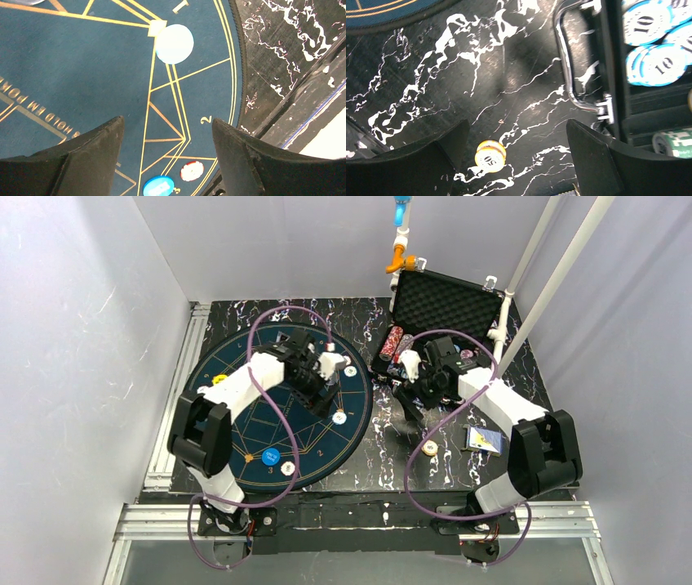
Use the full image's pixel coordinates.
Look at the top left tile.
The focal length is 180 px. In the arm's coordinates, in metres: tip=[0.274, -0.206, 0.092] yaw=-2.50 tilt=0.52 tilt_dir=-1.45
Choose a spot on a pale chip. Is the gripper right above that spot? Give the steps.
Pale chip: pixel (174, 44)
Where the gripper would land: (151, 90)
Gap right in the picture ≈ 0.028 m
Gap up in the picture ≈ 0.053 m
Picture right, in the arm's axes = (cos(yaw), sin(yaw)) = (cos(-2.50), sin(-2.50)) = (-0.801, -0.598)
Picture up, in the arm's axes = (-sin(yaw), cos(yaw)) = (0.598, -0.801)
Move = gap right × picture right + gap up × picture up = 0.028 × (-0.801, -0.598) + 0.053 × (0.598, -0.801) = (0.009, -0.059) m
Target = tip + move = (0.274, -0.206) + (0.009, -0.059) = (0.283, -0.265) m
Distance to move = √(0.009² + (-0.059)²) = 0.060 m
Lined up (within 0.02 m)? 0.060 ≥ 0.02, so no
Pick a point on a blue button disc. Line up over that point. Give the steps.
Blue button disc: pixel (158, 186)
Where the gripper would land: (151, 90)
Gap right in the picture ≈ 0.005 m
Gap up in the picture ≈ -0.162 m
Picture right, in the arm's axes = (cos(yaw), sin(yaw)) = (cos(-2.50), sin(-2.50)) = (-0.801, -0.598)
Picture up, in the arm's axes = (-sin(yaw), cos(yaw)) = (0.598, -0.801)
Move = gap right × picture right + gap up × picture up = 0.005 × (-0.801, -0.598) + (-0.162) × (0.598, -0.801) = (-0.101, 0.127) m
Target = tip + move = (0.274, -0.206) + (-0.101, 0.127) = (0.173, -0.079) m
Distance to move = √((-0.101)² + 0.127²) = 0.162 m
Already lined up (within 0.02 m)? 0.162 ≥ 0.02, so no
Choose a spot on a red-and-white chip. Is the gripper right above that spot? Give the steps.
Red-and-white chip: pixel (192, 170)
Where the gripper would land: (151, 90)
Gap right in the picture ≈ 0.061 m
Gap up in the picture ≈ -0.148 m
Picture right, in the arm's axes = (cos(yaw), sin(yaw)) = (cos(-2.50), sin(-2.50)) = (-0.801, -0.598)
Picture up, in the arm's axes = (-sin(yaw), cos(yaw)) = (0.598, -0.801)
Move = gap right × picture right + gap up × picture up = 0.061 × (-0.801, -0.598) + (-0.148) × (0.598, -0.801) = (-0.137, 0.082) m
Target = tip + move = (0.274, -0.206) + (-0.137, 0.082) = (0.137, -0.124) m
Distance to move = √((-0.137)² + 0.082²) = 0.160 m
Lined up (within 0.02 m)? 0.160 ≥ 0.02, so no
